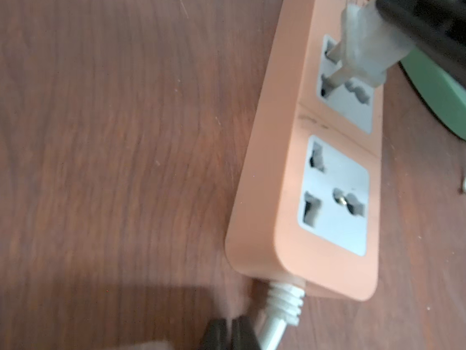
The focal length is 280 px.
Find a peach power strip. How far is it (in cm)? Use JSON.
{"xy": [288, 169], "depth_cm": 8.9}
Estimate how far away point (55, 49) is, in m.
0.09
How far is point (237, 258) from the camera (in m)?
0.10
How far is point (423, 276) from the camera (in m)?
0.17
